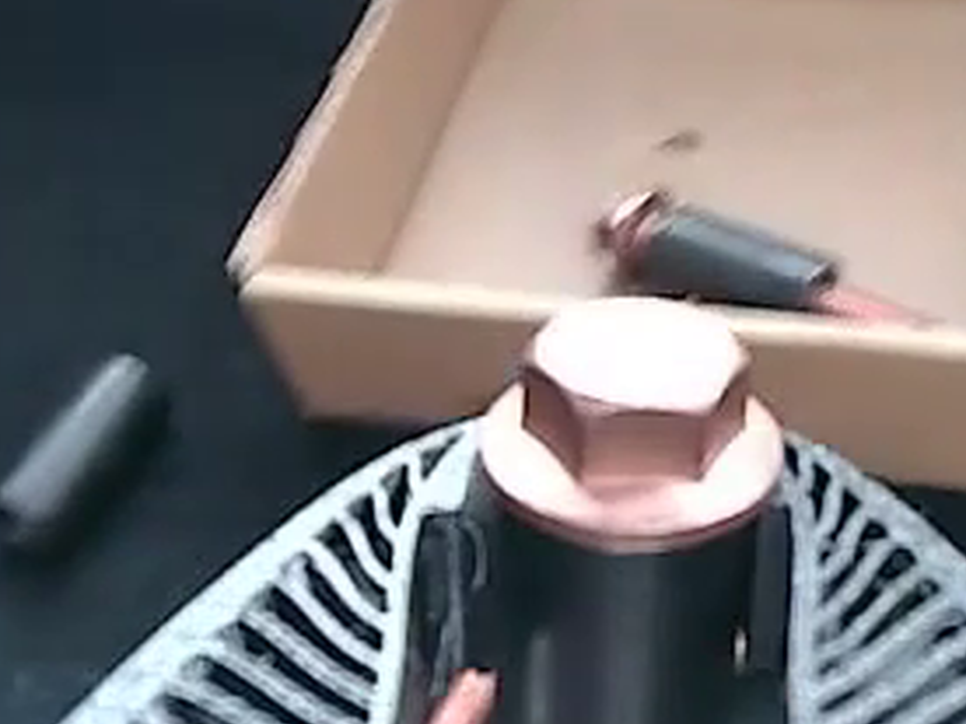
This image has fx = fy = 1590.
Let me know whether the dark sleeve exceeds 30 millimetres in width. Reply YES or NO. NO
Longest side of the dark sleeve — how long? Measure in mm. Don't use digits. forty-four millimetres
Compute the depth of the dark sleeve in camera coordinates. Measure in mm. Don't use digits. three hundred eighteen millimetres
